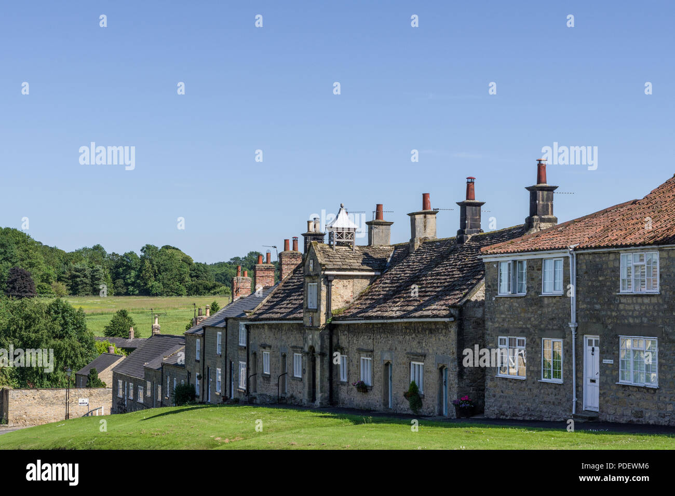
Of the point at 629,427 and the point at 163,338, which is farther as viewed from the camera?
the point at 163,338

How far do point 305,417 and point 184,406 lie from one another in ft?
49.8

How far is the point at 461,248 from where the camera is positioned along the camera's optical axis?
40.4m

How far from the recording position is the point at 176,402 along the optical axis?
6047 cm

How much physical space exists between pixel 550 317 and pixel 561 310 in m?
0.64

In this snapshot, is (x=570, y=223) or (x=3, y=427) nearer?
(x=570, y=223)

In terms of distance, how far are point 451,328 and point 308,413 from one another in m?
8.19

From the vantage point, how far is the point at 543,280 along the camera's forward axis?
30.8 meters

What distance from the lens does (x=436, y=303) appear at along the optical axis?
35.6 metres

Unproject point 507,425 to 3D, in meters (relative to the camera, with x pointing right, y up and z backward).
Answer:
(5.92, -6.20, -28.69)

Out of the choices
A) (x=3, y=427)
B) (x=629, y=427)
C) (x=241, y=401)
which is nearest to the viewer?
(x=629, y=427)

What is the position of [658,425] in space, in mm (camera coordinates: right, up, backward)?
(10009, -5552, -25703)

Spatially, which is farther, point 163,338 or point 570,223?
point 163,338

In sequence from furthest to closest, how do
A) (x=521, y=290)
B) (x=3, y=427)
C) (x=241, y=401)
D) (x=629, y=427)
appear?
(x=3, y=427) → (x=241, y=401) → (x=521, y=290) → (x=629, y=427)

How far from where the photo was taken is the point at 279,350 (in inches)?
1944

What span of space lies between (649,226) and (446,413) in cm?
1179

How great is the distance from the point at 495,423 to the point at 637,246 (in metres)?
8.26

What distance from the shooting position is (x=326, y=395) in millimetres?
43531

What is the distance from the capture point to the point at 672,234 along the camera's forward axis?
2588 cm

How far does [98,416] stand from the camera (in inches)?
2122

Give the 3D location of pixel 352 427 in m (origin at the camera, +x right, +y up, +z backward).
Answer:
(0.54, -6.54, -30.03)
